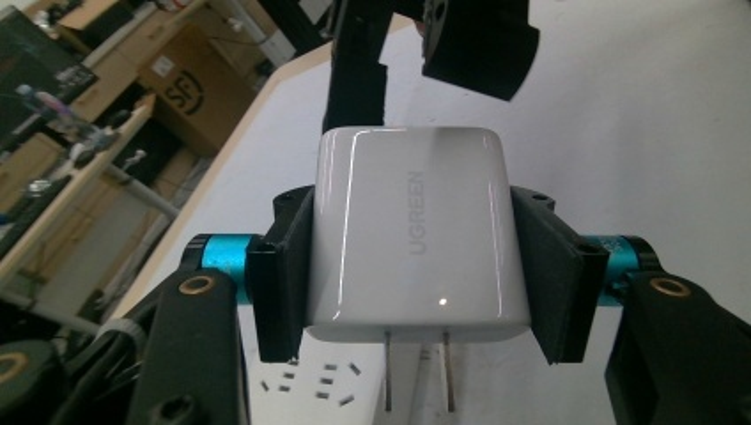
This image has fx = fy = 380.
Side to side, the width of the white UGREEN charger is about 50mm.
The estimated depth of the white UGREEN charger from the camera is 88mm.
